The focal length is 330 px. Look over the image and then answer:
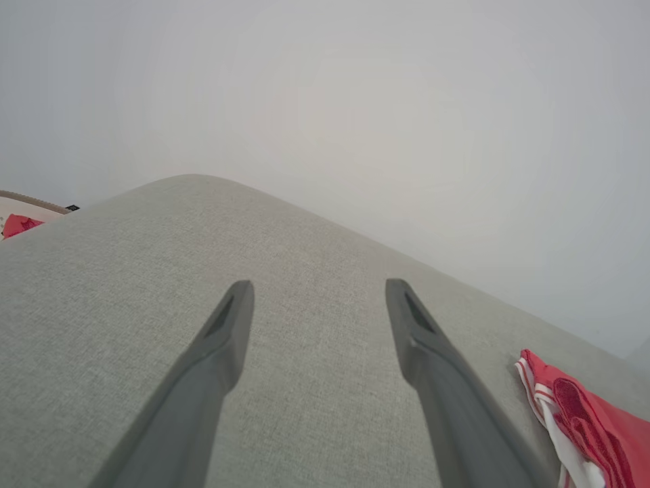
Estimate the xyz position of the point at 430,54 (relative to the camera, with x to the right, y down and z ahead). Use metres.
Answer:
(0.179, -0.321, 0.568)

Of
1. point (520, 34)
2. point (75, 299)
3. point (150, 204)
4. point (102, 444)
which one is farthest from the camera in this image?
point (520, 34)

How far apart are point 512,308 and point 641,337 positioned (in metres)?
0.490

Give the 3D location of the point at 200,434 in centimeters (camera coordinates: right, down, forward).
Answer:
(-2.5, 3.9, 6.5)

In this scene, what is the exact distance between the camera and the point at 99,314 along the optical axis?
0.766 feet

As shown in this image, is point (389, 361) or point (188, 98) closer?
point (389, 361)

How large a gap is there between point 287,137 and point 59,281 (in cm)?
51.2

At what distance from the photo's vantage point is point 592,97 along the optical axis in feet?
1.783

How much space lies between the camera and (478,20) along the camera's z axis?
0.531 m

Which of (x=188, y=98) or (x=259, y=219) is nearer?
(x=259, y=219)

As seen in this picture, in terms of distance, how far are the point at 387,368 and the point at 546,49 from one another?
57.7 centimetres

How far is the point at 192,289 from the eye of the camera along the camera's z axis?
11.03 inches

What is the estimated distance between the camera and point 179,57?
66.0cm

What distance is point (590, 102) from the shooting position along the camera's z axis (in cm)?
54.7

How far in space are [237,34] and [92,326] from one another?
1.960 ft

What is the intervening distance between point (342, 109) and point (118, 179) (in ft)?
1.870

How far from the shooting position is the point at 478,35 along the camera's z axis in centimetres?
54.1

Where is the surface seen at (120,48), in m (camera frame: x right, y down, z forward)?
(-0.417, -0.400, 0.674)

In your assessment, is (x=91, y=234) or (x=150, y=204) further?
(x=150, y=204)

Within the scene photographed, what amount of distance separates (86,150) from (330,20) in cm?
64.2

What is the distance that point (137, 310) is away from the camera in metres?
0.246

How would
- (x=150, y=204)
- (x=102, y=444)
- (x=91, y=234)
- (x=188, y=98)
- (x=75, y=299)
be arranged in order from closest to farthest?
(x=102, y=444) < (x=75, y=299) < (x=91, y=234) < (x=150, y=204) < (x=188, y=98)

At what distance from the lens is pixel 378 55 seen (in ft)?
1.922
